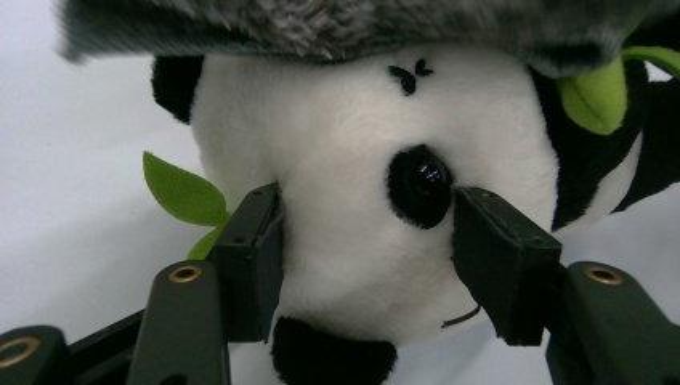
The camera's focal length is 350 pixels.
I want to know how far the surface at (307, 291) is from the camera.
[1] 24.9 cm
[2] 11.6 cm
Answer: 2
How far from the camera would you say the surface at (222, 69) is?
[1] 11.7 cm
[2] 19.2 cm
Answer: 1
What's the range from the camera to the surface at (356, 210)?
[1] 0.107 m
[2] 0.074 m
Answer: 1
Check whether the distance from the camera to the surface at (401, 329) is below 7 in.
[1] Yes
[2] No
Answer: 1
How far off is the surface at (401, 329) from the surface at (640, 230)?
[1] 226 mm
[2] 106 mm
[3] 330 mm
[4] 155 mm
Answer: 1
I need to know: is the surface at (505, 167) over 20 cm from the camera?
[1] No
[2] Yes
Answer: 1
